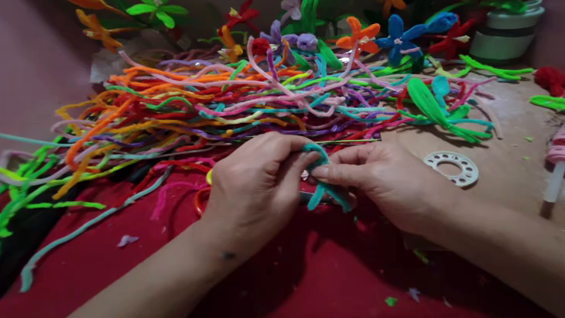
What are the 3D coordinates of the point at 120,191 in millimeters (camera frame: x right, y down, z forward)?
(-191, 47, 344)

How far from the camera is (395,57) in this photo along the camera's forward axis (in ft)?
1.119

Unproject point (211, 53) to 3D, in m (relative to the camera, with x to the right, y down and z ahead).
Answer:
(-0.139, -0.275, 0.458)

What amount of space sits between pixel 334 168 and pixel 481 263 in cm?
12.2

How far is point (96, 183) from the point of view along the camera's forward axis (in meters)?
0.365

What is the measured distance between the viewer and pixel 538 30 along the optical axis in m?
0.269

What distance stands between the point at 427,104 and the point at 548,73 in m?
0.201

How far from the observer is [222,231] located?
6.73 inches

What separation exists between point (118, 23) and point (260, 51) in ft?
0.925

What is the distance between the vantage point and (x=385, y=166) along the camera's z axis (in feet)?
0.547

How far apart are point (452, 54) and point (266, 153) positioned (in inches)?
15.63

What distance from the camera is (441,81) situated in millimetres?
287

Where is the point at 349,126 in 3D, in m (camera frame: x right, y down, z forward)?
(0.090, -0.058, 0.319)

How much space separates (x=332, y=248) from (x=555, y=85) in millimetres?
384

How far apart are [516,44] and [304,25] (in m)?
0.330

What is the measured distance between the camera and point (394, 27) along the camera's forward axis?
306mm

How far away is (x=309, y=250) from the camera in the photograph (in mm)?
244

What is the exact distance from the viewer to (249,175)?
15.9 cm
